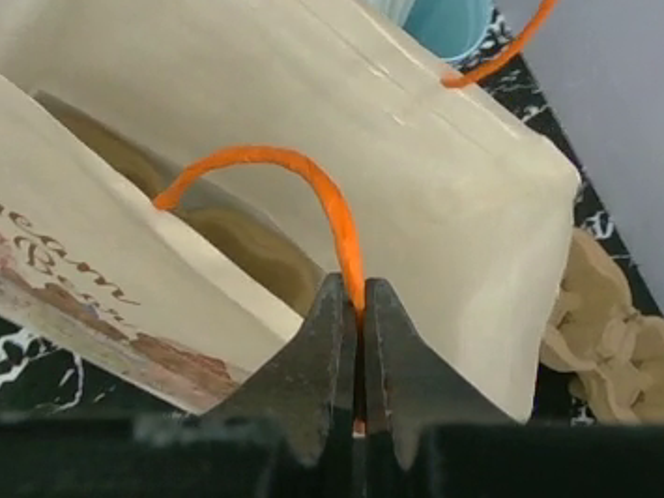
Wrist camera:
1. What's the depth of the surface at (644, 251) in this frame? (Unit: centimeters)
71.8 centimeters
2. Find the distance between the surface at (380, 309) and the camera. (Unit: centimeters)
12.1 centimeters
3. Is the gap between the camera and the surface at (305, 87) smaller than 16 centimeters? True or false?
false
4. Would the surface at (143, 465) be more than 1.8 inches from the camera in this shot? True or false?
false
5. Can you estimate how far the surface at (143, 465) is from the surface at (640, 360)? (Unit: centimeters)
69.6 centimeters
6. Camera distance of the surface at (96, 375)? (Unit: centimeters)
49.0 centimeters
